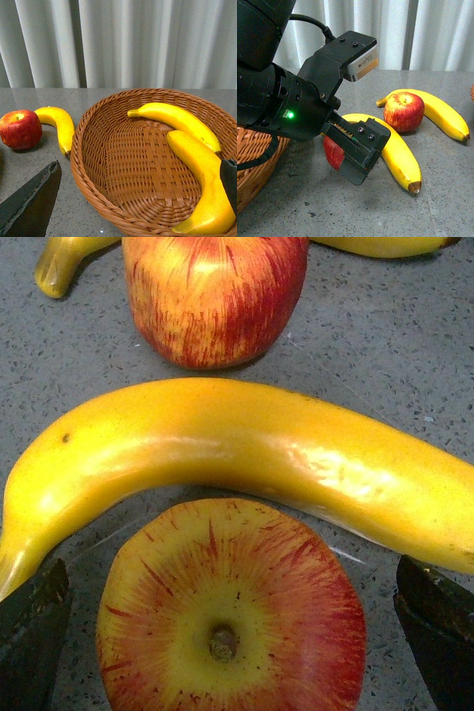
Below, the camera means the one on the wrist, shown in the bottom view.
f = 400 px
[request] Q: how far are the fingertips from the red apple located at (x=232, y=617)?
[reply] 15 mm.
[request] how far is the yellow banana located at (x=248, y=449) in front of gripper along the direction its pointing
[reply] 41 mm.
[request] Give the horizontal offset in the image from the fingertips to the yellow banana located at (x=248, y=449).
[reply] Right by 11 mm.
